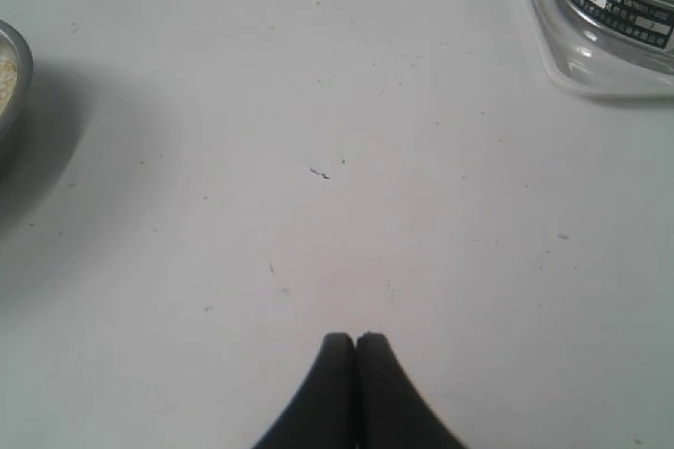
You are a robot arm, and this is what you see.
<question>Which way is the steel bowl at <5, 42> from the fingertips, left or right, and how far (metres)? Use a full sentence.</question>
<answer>The side-to-side move that centers the gripper on the steel bowl at <5, 42> is 0.22 metres to the left.</answer>
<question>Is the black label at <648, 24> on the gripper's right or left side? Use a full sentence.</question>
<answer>From the hand's current position, the black label at <648, 24> is to the right.</answer>
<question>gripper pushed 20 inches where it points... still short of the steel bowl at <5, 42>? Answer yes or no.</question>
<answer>No</answer>
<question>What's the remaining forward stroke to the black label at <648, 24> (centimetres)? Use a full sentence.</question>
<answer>The fingertips would draw level with the black label at <648, 24> after a forward move of 27 centimetres.</answer>
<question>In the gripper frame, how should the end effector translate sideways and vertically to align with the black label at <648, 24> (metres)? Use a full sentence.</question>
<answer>The alignment correction needed for the black label at <648, 24> in the gripper's frame is 0.18 metres to the right and 0.07 metres up.</answer>
